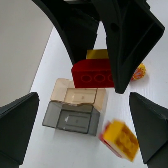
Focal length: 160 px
my fingertips and the amber container at pixel x=76, y=97, less than 67 centimetres apart?
A. No B. Yes
-> B
Left or right: which way must the jaws travel to line up with the smoky grey container at pixel x=71, y=119?
A. left B. right
-> A
Would moving the gripper 9 centimetres in its pointing direction leave it still before the smoky grey container at pixel x=71, y=119?
A. No B. Yes
-> B
